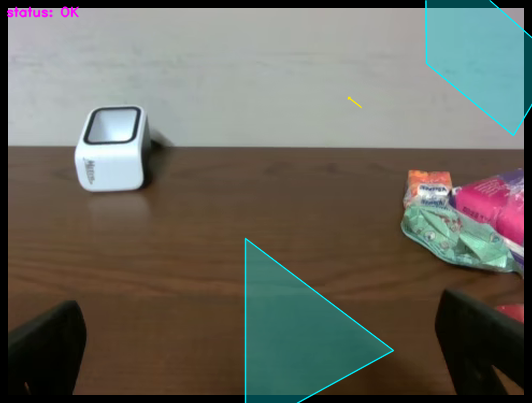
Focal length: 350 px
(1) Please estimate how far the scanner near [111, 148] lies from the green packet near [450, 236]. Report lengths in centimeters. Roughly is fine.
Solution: 42 cm
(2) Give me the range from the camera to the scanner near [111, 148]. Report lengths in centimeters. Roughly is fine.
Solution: 46 cm
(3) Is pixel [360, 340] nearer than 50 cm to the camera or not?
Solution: Yes
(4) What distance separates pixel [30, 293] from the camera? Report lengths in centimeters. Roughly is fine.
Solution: 32 cm
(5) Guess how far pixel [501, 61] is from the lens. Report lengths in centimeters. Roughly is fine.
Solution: 55 cm
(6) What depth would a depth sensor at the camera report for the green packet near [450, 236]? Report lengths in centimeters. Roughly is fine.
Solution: 36 cm
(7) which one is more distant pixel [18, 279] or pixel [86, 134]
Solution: Pixel [86, 134]
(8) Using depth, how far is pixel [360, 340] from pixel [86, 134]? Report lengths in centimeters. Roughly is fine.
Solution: 43 cm
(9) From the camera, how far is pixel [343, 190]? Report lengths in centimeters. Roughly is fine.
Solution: 49 cm
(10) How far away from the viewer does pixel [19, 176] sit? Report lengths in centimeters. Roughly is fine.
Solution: 52 cm
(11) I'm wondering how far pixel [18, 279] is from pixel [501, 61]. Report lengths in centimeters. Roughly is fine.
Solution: 71 cm
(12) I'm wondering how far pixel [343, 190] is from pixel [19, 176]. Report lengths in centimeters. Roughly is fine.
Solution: 49 cm
